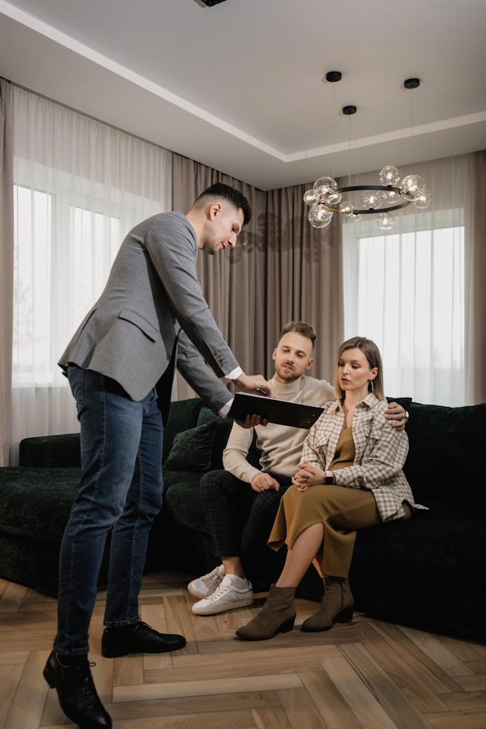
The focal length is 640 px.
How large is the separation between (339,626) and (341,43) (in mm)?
2914

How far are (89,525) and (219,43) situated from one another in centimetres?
284

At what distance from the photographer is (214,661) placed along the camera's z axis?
184 cm

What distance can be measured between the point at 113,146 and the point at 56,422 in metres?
1.90

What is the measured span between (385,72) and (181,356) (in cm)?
266

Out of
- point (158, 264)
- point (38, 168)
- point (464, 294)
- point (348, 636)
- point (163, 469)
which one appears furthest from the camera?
point (464, 294)

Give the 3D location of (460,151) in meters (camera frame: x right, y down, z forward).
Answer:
(1.64, -1.61, 4.82)

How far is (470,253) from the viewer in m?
4.83

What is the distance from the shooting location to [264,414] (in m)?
1.83

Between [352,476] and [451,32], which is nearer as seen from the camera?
[352,476]

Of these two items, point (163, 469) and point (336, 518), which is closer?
point (336, 518)

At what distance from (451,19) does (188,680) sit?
10.5ft

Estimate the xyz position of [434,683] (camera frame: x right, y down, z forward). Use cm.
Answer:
(51, 85, 170)

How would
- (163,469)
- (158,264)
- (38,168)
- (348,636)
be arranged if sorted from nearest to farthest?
1. (158,264)
2. (348,636)
3. (163,469)
4. (38,168)

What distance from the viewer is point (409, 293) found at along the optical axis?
509 centimetres

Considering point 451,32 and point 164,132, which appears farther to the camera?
point 164,132

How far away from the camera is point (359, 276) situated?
5.35 m

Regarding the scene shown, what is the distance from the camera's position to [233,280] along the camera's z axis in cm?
537

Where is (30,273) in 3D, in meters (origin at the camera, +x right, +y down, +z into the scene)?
(-1.25, -0.53, 3.76)

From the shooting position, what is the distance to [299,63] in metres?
3.63

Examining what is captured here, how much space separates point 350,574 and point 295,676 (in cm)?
53

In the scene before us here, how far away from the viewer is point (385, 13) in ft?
10.3

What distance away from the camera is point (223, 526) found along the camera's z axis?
7.82 feet
